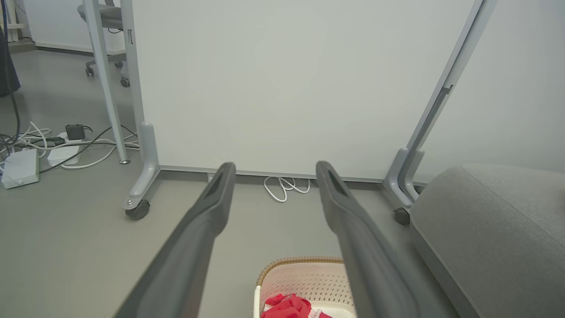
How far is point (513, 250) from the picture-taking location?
40.0cm

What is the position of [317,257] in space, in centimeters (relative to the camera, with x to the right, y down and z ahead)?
(7.5, 22.9, 46.3)

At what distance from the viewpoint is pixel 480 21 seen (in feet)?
2.135

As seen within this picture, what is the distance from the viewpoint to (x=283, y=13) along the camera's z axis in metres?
0.585

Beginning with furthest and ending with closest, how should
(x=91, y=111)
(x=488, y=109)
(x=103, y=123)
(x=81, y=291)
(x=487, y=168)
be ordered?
(x=91, y=111), (x=103, y=123), (x=488, y=109), (x=487, y=168), (x=81, y=291)

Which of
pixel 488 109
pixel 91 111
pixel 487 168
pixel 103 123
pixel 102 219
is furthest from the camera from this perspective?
pixel 91 111

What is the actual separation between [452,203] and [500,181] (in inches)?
4.60

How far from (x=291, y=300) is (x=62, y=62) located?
284.8 centimetres

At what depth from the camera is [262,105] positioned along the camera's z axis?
71.1 cm

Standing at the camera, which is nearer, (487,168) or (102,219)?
(487,168)

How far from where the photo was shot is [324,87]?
704 millimetres

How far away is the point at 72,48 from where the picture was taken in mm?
2141

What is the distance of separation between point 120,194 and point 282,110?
24.90 inches

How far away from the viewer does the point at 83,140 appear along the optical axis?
3.065 ft

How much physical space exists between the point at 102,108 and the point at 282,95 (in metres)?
1.243

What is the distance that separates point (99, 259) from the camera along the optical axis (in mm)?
530

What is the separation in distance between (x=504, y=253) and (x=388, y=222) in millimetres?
426

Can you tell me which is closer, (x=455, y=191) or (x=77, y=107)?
(x=455, y=191)

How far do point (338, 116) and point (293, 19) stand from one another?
1.119 feet

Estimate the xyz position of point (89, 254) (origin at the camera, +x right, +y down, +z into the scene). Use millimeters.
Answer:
(-506, 268, 537)

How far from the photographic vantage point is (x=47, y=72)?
1695 millimetres

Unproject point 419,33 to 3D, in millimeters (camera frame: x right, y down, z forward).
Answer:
(421, -367, 651)
